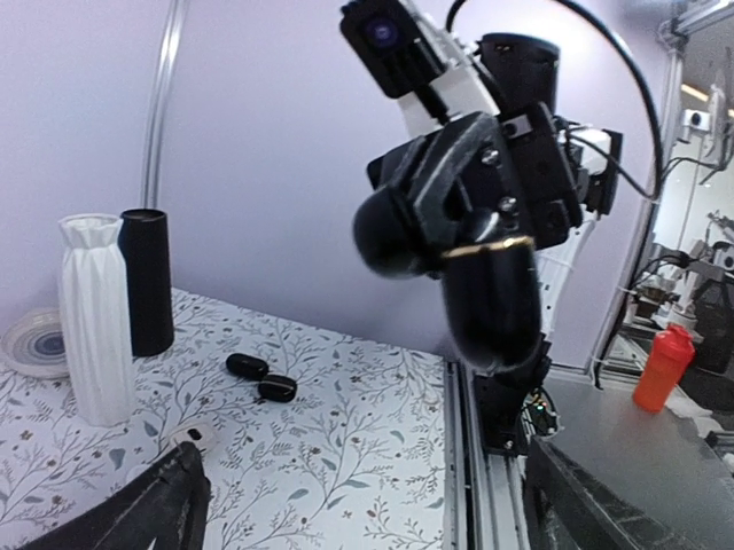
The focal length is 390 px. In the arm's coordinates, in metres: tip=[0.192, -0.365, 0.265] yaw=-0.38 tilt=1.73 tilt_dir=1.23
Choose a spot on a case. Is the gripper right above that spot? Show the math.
Case: pixel (276, 389)
Going straight down, the gripper lands: below the picture
Gap right in the picture: about -0.079 m
Gap up in the picture: about 0.363 m
Picture right, in the arm's axes = (cos(yaw), sin(yaw)) = (cos(-0.38), sin(-0.38)) = (0.929, -0.371)
Picture up, in the arm's axes = (-sin(yaw), cos(yaw)) = (0.371, 0.929)
Move = gap right * picture right + gap up * picture up = -0.079 * (0.929, -0.371) + 0.363 * (0.371, 0.929) = (0.061, 0.367) m
New position = tip + move = (0.192, -0.365) + (0.061, 0.367) = (0.253, 0.002) m
Distance to move = sqrt(0.061^2 + 0.367^2) = 0.372 m
Lined up (within 0.02 m)? 0.372 >= 0.02, so no
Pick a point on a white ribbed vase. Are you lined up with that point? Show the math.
White ribbed vase: pixel (95, 315)
Going straight down, the gripper lands: below the picture
Gap right in the picture: about -0.259 m
Gap up in the picture: about 0.229 m
Picture right, in the arm's axes = (cos(yaw), sin(yaw)) = (cos(-0.38), sin(-0.38)) = (0.929, -0.371)
Picture up, in the arm's axes = (-sin(yaw), cos(yaw)) = (0.371, 0.929)
Move = gap right * picture right + gap up * picture up = -0.259 * (0.929, -0.371) + 0.229 * (0.371, 0.929) = (-0.156, 0.309) m
New position = tip + move = (0.192, -0.365) + (-0.156, 0.309) = (0.036, -0.056) m
Distance to move = sqrt((-0.156)^2 + 0.309^2) = 0.346 m
Lined up (within 0.02 m)? 0.346 >= 0.02, so no
